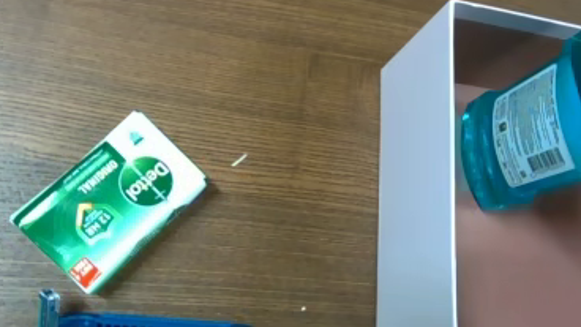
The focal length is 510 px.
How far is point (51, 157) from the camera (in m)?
0.290
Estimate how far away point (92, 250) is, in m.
0.261
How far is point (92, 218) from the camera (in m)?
0.263
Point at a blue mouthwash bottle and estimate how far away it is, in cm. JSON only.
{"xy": [575, 128], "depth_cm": 25.4}
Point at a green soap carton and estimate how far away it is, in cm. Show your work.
Position in the image: (104, 209)
Edge pixels: (50, 258), (170, 143)
Apparent size = √((170 − 50)² + (258 − 143)²) = 166 px
Physical size ≈ 8.4 cm
Depth = focal length × physical size / apparent size = 510 × 8.4 / 166 = 25.8 cm
